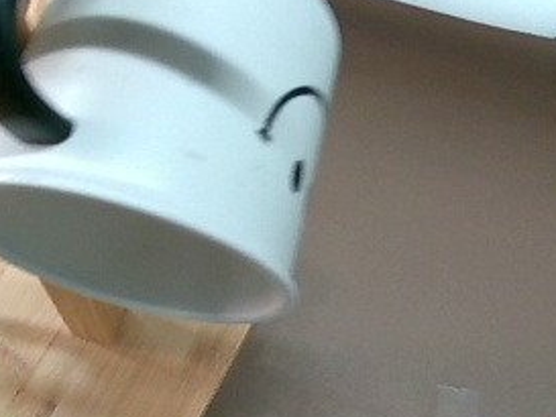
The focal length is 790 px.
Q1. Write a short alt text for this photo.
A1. A white mug with a dark handle and simple black line markings is tipped over near a light wooden surface.

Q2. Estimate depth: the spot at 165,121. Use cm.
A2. 18

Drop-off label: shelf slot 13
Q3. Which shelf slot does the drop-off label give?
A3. The label gives shelf slot 13.

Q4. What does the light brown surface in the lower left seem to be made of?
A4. It seems to be made of wood.

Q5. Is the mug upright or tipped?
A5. Tipped, with its opening facing downward

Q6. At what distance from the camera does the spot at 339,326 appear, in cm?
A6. 46

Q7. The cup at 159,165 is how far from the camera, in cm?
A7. 18

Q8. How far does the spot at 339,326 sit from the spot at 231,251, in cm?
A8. 29

